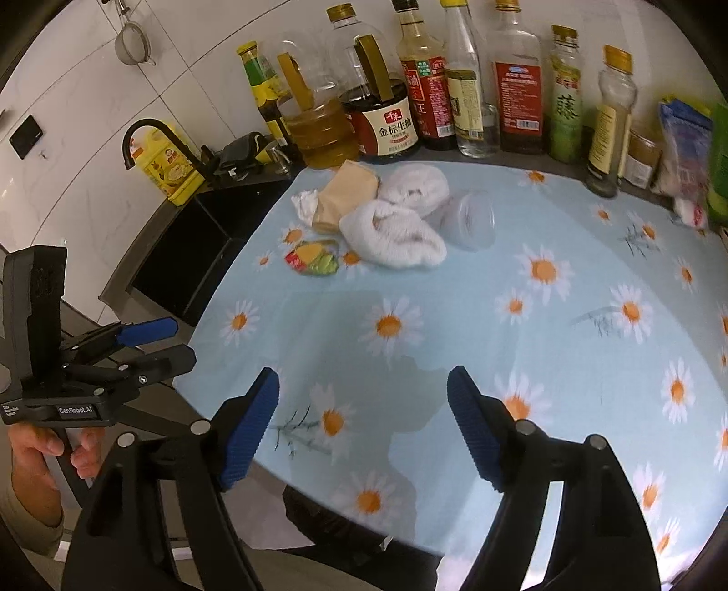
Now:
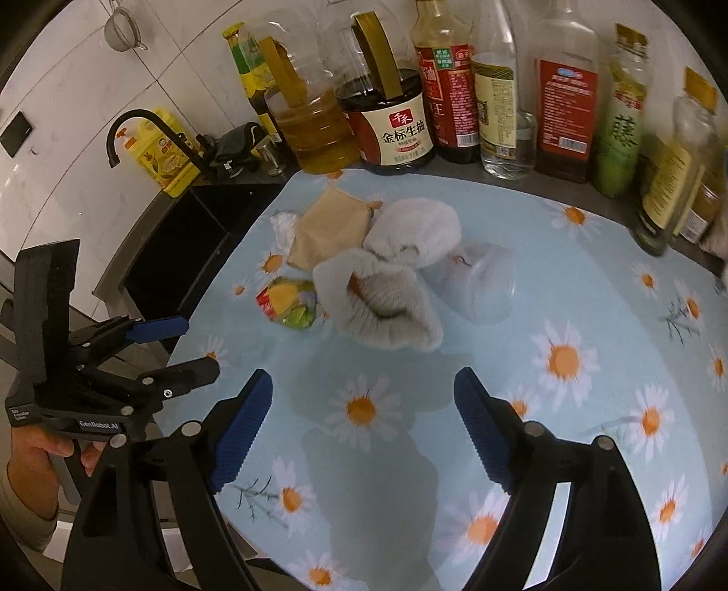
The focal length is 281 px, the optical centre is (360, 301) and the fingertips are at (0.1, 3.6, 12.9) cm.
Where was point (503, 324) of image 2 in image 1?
[490, 249]
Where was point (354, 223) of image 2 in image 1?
[366, 189]
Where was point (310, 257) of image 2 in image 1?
[334, 216]
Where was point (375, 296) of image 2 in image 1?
[392, 229]
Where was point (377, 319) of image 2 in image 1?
[397, 243]
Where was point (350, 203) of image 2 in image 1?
[363, 173]
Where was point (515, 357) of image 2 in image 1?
[504, 270]
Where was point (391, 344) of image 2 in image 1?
[410, 258]
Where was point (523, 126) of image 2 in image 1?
[488, 114]
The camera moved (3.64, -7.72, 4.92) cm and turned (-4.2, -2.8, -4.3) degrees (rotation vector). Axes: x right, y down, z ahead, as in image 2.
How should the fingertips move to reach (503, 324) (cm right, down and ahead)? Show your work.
Match in image 1: (490, 249)
Lens distortion: too large to triangulate
Estimated depth: about 19.7 cm
Right of the camera: about 11.1 cm
Down from the camera: about 1.8 cm
Offset = (right, down, depth) - fingertips = (11.1, 1.8, 19.7) - (0.1, 3.6, 12.9) = (11.0, -1.8, 6.8) cm
Would closing now pinch that exact spot? no
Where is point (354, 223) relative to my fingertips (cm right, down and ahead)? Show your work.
Match in image 1: (366, 189)
Lens distortion: too large to triangulate
Estimated depth: about 23.1 cm
Right of the camera: about -0.5 cm
Down from the camera: about -6.6 cm
Offset = (right, down, depth) - fingertips = (-0.5, -6.6, 23.1) - (0.1, 3.6, 12.9) = (-0.6, -10.2, 10.2) cm
Would closing now pinch that exact spot? no
